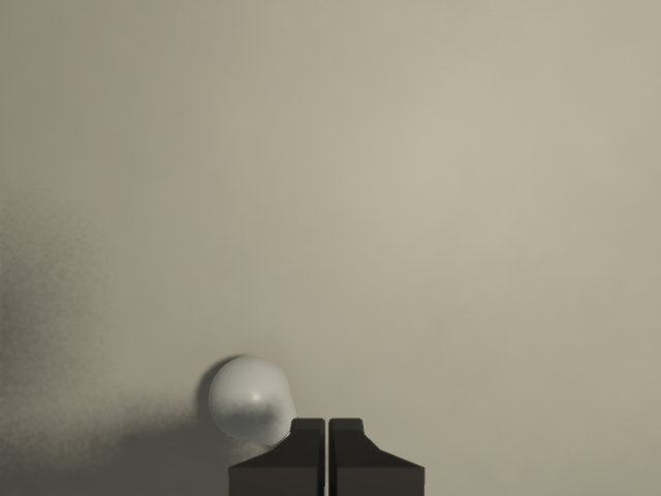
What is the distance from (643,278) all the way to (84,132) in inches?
10.45

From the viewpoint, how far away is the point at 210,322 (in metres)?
0.21

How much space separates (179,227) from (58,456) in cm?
12.3

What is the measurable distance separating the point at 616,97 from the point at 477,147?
0.219 feet

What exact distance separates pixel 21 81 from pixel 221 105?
3.41 inches

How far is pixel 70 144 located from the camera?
205 millimetres

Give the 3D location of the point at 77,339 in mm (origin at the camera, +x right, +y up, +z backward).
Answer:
(-116, -42, -214)

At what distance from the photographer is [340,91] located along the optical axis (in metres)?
0.21

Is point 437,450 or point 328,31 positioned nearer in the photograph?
point 328,31

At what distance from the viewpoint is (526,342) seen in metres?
0.22

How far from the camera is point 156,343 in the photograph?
215mm

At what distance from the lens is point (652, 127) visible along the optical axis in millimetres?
213

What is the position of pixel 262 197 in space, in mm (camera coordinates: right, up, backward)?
(-31, 23, -210)

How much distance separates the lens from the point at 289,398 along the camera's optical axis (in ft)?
0.65

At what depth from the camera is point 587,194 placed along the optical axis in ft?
0.70
